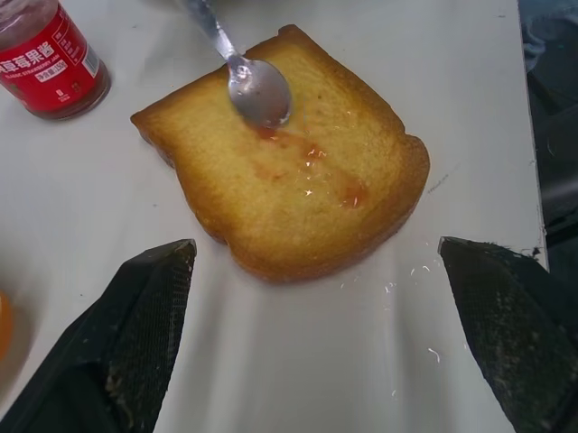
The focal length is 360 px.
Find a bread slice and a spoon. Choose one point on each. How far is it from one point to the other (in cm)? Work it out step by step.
Bread slice: at (303, 198), depth ≈ 15.1 cm
Spoon: at (259, 94), depth ≈ 16.9 cm
Gap across the image ≈ 5.5 cm
Depth gap = 16.9 - 15.1 = 1.8 cm
Total distance = √(gap across the image² + depth gap²) = √(5.5² + 1.8²) = 5.8 cm
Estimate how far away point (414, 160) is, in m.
0.155
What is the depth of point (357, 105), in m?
0.172
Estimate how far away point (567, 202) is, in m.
0.339
